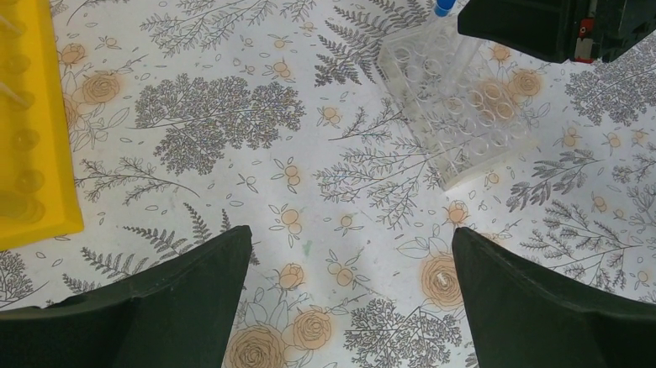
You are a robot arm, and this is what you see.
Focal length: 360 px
Q: Along the gripper's pointing direction, how far is the fingertip plane from the yellow rack at pixel 29,152? Answer in mm. Digits only.
A: 97
Q: Do I correct left or right to get aligned with the yellow rack at pixel 29,152?
A: left
